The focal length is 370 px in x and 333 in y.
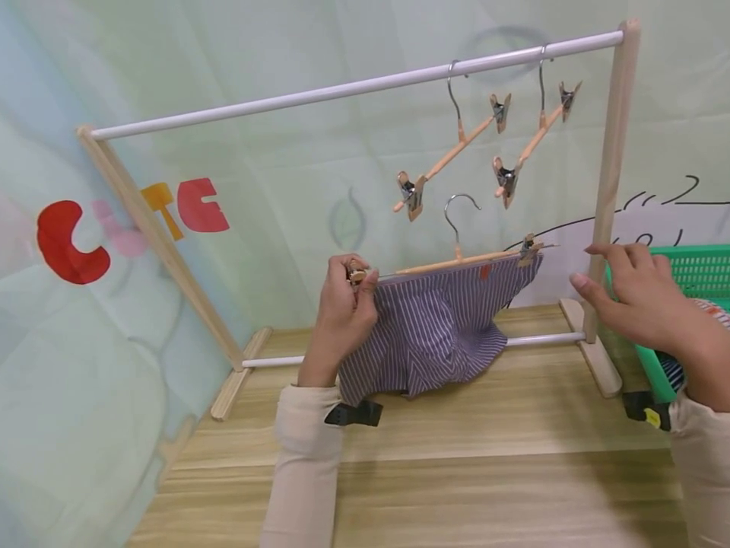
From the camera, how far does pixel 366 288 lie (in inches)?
16.14

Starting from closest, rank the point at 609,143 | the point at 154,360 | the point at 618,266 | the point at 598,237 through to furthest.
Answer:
1. the point at 618,266
2. the point at 609,143
3. the point at 598,237
4. the point at 154,360

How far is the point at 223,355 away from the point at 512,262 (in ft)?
1.638

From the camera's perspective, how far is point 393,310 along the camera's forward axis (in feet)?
1.505

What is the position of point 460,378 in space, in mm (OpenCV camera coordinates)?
(136, 165, 519)

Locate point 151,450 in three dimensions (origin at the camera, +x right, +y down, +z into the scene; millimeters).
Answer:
(-270, 250, 503)

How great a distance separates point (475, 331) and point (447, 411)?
0.137m

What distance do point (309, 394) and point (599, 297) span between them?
0.302 m

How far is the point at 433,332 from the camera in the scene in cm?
47.2

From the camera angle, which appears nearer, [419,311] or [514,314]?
[419,311]

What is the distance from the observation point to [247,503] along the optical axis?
0.461 meters

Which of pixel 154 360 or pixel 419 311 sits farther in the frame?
pixel 154 360

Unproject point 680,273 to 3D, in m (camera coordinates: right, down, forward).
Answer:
(0.512, 0.000, 0.559)

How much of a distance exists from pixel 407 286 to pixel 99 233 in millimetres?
379

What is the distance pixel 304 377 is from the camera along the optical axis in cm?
39.4

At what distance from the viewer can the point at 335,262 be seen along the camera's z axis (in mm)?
408

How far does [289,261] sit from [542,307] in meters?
0.464

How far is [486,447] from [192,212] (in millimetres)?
586

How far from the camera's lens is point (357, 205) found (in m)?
0.597

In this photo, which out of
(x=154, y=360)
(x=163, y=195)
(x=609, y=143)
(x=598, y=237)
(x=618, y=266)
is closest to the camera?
(x=618, y=266)

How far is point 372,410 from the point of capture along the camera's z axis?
40.8cm

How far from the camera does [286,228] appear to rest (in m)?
0.631

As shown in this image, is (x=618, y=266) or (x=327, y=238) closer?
(x=618, y=266)
